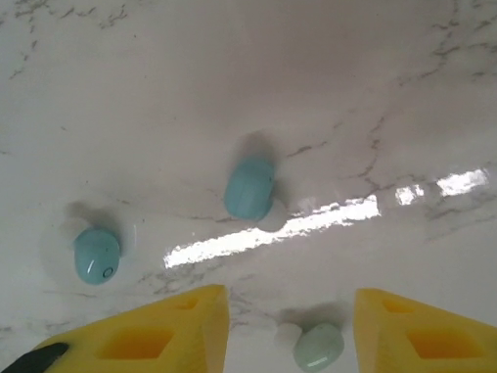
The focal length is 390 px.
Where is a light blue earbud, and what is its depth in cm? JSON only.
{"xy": [97, 246], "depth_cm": 14.2}
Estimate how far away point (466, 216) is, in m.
0.130
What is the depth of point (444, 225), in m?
0.132
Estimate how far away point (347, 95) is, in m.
0.119
